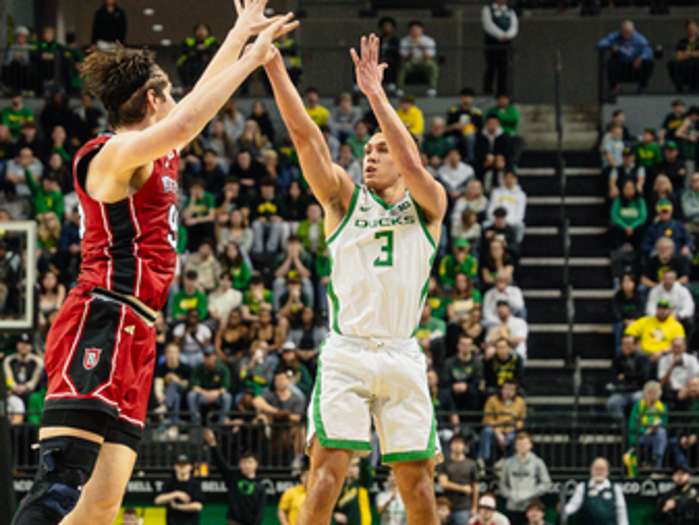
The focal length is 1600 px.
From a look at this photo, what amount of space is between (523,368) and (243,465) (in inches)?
187

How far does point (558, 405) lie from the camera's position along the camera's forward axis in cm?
2166

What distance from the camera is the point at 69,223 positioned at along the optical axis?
22.9 m

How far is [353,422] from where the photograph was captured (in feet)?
25.5

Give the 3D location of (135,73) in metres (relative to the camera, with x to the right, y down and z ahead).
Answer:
(-0.90, -0.80, 6.78)

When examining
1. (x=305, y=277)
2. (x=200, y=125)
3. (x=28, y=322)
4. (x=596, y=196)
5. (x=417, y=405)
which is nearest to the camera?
(x=200, y=125)

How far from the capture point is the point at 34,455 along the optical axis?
19235mm

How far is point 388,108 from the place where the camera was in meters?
7.60

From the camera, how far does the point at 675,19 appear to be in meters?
29.7

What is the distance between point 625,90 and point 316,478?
2090 centimetres

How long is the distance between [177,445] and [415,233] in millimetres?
11712

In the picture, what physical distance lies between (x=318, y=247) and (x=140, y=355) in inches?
627

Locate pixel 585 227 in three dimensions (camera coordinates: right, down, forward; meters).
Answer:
(3.74, -0.56, 25.60)

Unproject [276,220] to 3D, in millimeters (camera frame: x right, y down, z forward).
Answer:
(-1052, -600, 23210)

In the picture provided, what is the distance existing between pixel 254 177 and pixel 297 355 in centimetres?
476

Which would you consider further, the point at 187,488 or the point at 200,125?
the point at 187,488

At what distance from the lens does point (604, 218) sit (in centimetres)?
2560

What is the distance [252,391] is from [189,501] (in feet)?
6.13

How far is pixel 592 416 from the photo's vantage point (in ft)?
65.2

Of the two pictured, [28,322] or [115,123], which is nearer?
[115,123]

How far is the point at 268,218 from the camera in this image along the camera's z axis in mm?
23269

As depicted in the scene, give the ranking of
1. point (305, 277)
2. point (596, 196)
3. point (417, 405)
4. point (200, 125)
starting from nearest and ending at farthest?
point (200, 125) < point (417, 405) < point (305, 277) < point (596, 196)

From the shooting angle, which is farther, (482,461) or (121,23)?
(121,23)
